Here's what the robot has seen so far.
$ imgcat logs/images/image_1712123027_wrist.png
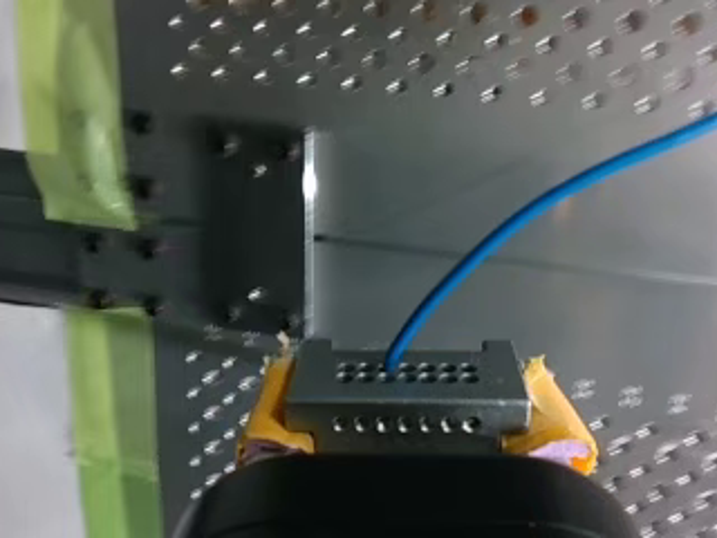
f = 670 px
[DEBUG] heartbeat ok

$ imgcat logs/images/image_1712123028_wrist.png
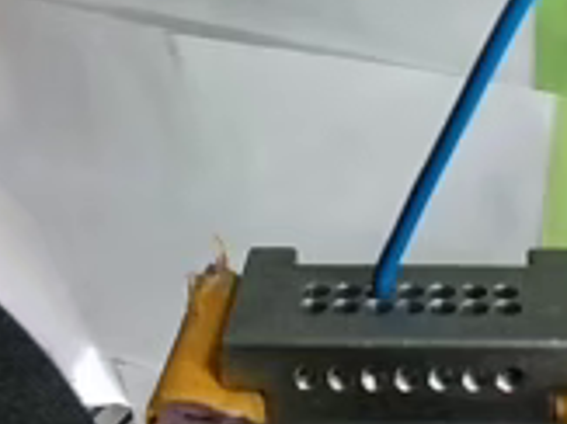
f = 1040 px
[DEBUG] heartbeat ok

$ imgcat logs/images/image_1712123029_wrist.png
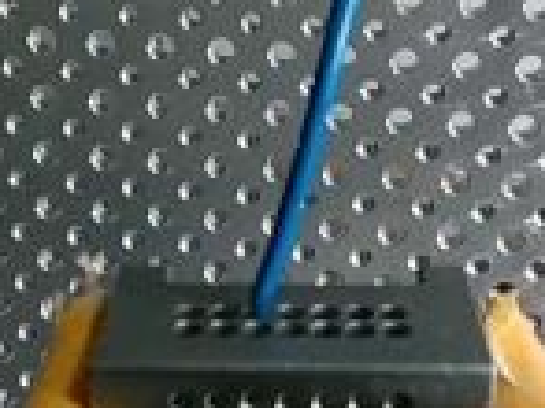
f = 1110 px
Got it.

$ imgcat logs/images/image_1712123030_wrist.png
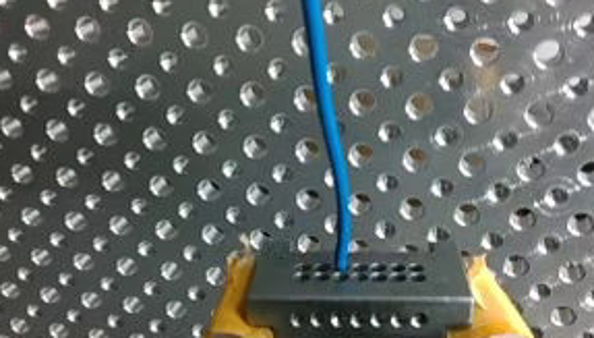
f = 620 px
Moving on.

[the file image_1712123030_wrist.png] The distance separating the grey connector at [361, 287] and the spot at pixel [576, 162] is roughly 12.2cm.
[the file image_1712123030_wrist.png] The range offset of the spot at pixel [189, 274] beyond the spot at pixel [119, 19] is 3.8cm.
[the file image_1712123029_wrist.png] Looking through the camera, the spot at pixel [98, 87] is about 37.1cm away.
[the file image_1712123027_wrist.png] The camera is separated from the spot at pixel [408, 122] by 28.7cm.
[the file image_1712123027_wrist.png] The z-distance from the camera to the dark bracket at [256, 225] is 31.5cm.
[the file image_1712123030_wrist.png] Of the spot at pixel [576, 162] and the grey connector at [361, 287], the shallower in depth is the grey connector at [361, 287].
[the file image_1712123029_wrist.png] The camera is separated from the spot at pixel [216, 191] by 38.0cm.
